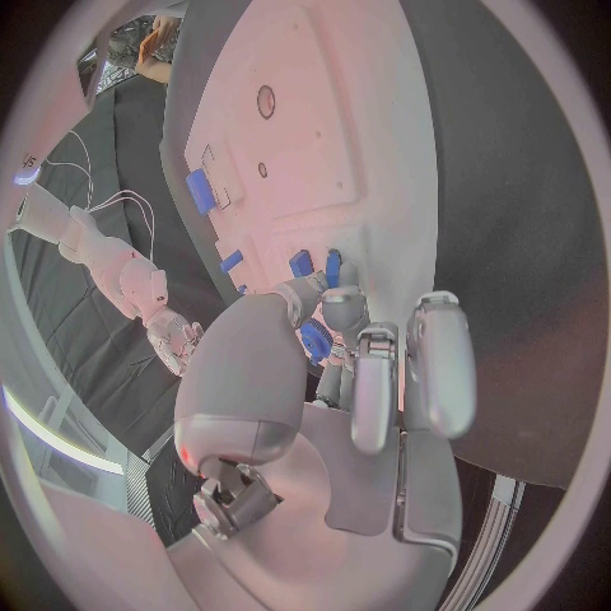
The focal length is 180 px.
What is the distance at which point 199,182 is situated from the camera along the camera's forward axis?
0.220 m

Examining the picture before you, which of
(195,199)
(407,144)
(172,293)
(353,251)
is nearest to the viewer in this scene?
(407,144)

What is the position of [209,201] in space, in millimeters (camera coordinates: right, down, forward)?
(-165, -142, 238)

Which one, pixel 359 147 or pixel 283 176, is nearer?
pixel 359 147

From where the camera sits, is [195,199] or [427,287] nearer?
[427,287]

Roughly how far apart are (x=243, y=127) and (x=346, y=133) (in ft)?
0.359

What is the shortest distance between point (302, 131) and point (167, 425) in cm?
155.0

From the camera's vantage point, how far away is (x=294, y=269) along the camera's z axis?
0.161m

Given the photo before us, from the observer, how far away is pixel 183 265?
967 mm

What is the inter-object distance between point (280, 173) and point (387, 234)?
0.096 meters

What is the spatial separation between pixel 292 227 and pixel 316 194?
0.175 ft

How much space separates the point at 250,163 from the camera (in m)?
0.145

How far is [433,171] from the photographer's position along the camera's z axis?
67mm

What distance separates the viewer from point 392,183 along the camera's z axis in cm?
8.7

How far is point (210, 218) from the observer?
1.032ft

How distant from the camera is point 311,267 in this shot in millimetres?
165

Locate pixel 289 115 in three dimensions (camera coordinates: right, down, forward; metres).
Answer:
(-0.014, -0.110, 0.093)

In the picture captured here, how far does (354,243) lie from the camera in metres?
0.122

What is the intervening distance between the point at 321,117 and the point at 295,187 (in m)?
0.051

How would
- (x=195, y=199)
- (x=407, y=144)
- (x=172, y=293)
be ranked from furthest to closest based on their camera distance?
(x=172, y=293) → (x=195, y=199) → (x=407, y=144)

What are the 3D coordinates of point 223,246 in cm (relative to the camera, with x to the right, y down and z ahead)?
(-17.0, -9.8, 31.1)

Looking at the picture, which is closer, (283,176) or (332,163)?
(332,163)

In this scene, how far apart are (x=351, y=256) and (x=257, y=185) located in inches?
4.44
